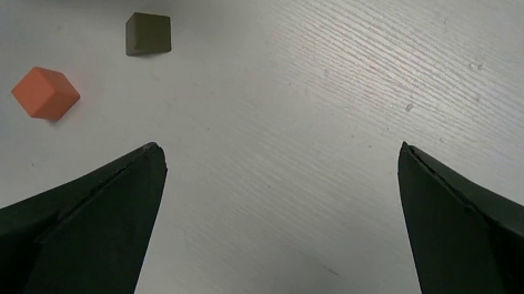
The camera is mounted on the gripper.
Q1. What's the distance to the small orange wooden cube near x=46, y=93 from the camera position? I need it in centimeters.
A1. I'd say 33.3 centimeters.

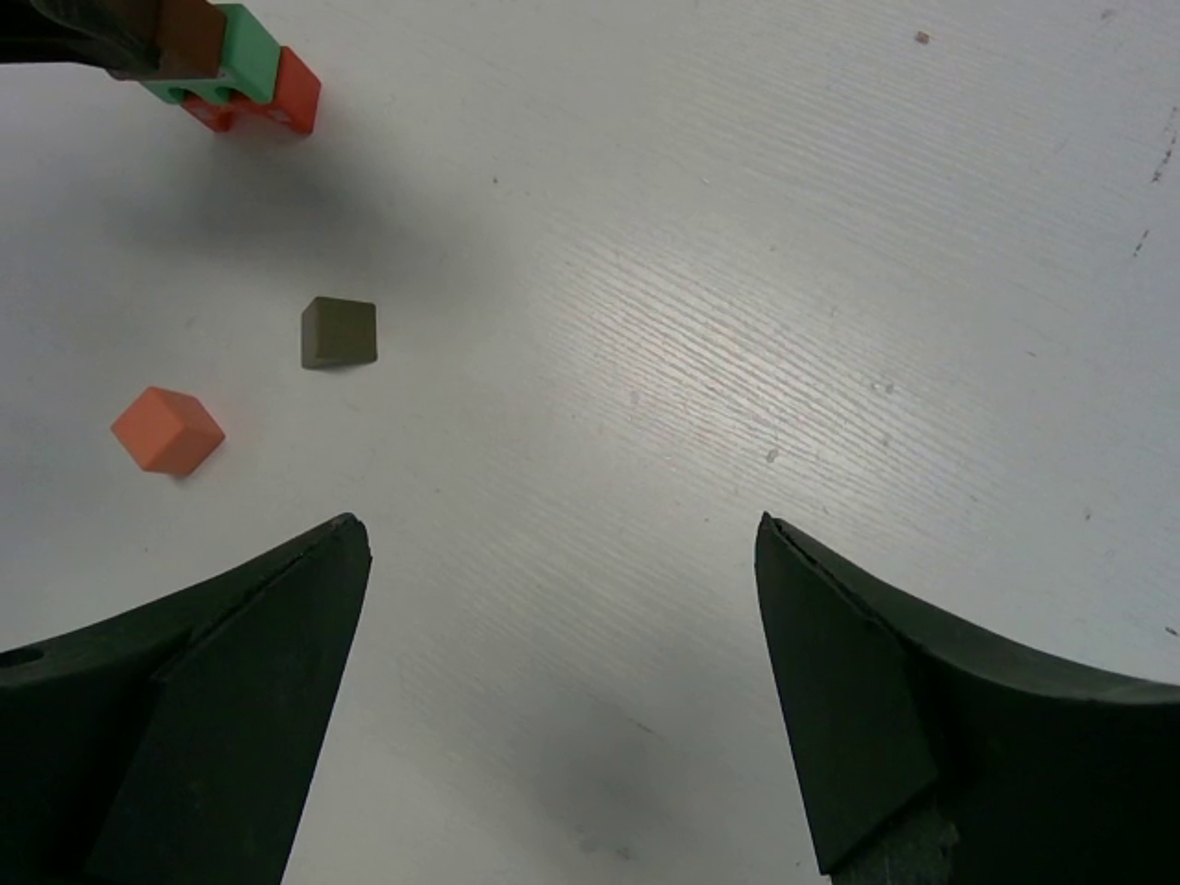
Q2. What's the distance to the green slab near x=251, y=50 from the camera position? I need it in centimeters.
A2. I'd say 32.2 centimeters.

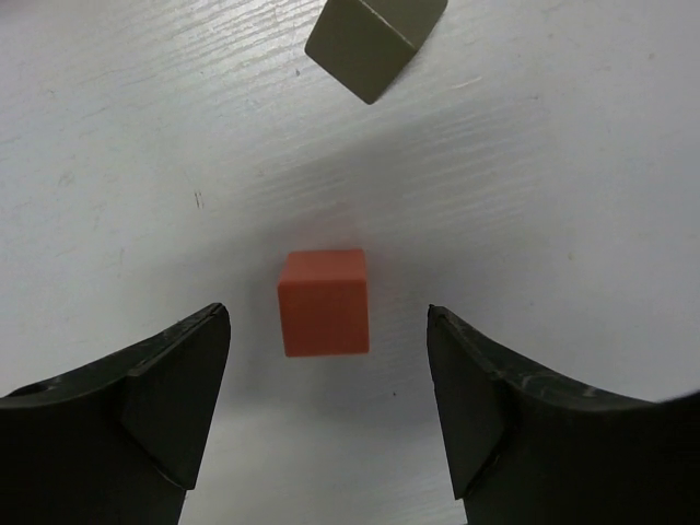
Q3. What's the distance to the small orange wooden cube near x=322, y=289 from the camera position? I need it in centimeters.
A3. I'd say 14.1 centimeters.

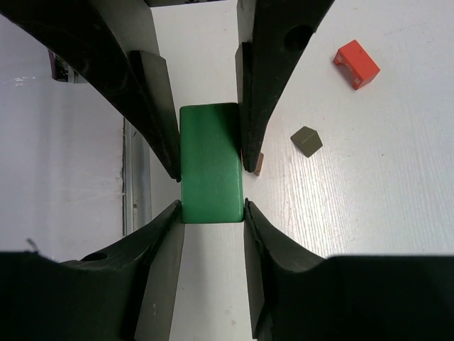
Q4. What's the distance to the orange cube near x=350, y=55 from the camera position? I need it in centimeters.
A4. I'd say 39.1 centimeters.

